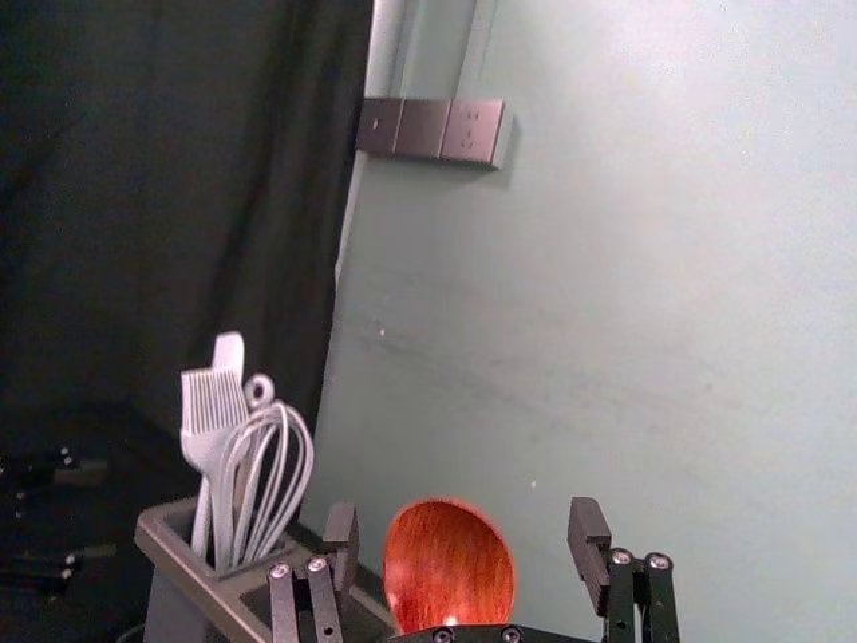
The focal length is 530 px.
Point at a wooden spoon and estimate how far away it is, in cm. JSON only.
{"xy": [447, 561], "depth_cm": 23.3}
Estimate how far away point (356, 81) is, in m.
0.871
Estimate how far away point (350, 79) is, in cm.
86.6
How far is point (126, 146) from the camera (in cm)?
70.6
